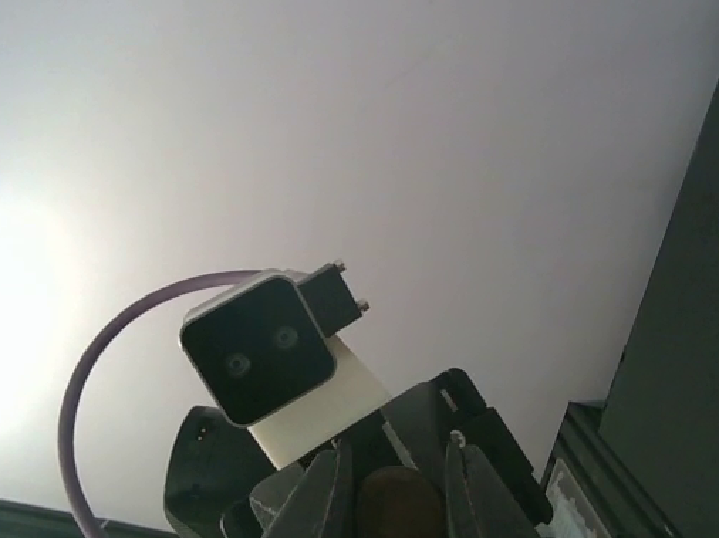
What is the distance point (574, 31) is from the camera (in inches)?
22.17

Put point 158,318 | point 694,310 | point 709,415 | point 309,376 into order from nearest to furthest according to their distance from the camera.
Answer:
point 309,376 < point 709,415 < point 694,310 < point 158,318

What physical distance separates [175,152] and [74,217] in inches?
5.47

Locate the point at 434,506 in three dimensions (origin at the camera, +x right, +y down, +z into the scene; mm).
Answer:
(12, 38, 88)

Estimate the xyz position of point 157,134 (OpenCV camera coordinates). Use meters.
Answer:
(-0.216, -0.144, 0.605)

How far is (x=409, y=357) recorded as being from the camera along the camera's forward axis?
64.8 centimetres

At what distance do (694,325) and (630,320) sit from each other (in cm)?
17.2

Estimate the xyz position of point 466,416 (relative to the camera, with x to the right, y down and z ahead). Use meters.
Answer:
(0.040, 0.055, 0.203)

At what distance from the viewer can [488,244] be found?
2.016 feet

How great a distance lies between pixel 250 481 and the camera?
0.817 ft

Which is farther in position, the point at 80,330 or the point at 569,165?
the point at 80,330

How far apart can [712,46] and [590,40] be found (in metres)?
0.13

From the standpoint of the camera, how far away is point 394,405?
0.18m

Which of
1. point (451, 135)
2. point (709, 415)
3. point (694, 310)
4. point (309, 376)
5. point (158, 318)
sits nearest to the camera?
point (309, 376)

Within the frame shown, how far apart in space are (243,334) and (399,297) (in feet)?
1.50

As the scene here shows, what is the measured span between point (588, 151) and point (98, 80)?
52.4 cm

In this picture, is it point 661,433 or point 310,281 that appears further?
point 661,433

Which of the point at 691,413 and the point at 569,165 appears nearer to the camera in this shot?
the point at 691,413

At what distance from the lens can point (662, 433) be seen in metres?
0.46

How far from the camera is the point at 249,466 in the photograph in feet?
0.82

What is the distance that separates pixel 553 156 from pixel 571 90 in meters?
0.07

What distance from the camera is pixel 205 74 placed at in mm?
590

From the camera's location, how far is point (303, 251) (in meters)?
0.63
